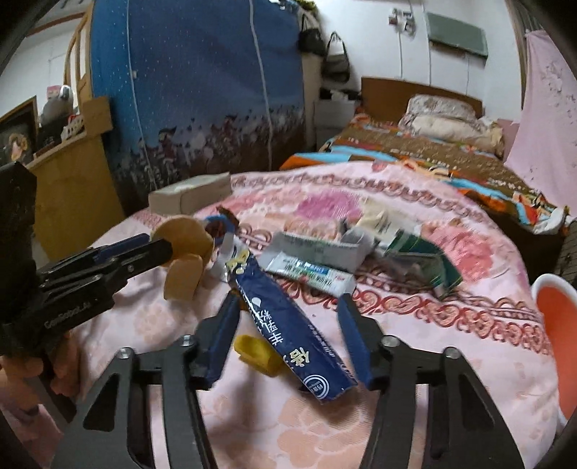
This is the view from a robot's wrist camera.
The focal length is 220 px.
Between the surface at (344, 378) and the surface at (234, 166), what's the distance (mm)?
~1074 millimetres.

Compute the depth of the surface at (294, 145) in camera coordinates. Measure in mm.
~1583 millimetres.

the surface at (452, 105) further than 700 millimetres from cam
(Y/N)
Y.

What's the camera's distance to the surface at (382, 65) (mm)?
~1648 millimetres.

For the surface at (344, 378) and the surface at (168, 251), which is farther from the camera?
The surface at (168, 251).

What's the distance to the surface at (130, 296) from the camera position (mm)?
~160 millimetres.

